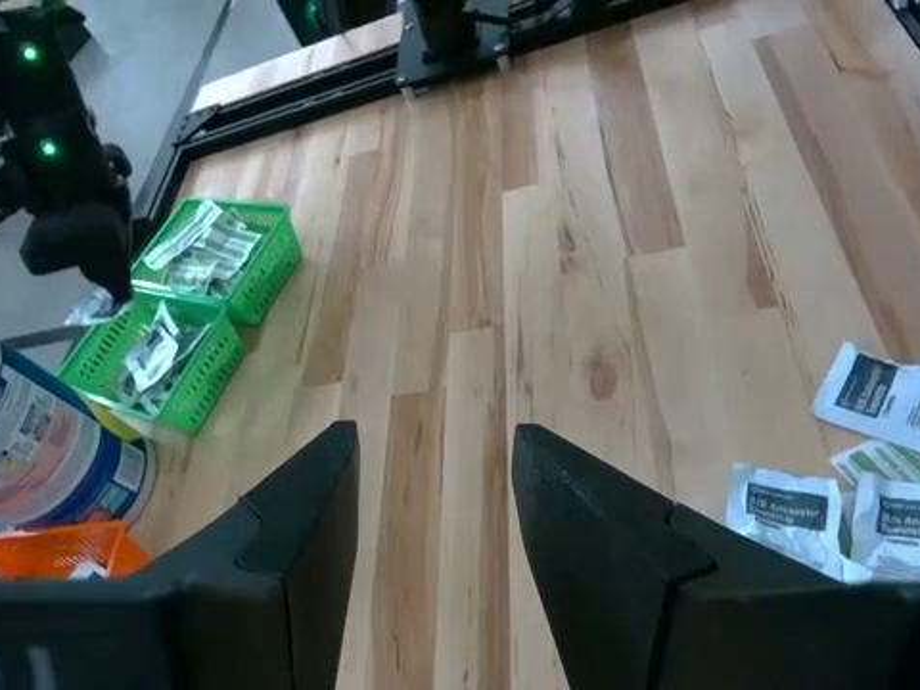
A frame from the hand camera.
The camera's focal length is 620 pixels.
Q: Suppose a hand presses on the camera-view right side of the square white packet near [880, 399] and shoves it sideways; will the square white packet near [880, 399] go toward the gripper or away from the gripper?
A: toward the gripper
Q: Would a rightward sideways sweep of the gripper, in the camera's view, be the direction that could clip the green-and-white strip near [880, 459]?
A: yes
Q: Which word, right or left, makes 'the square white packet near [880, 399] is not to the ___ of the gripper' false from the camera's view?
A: right
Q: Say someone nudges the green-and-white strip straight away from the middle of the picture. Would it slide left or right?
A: right
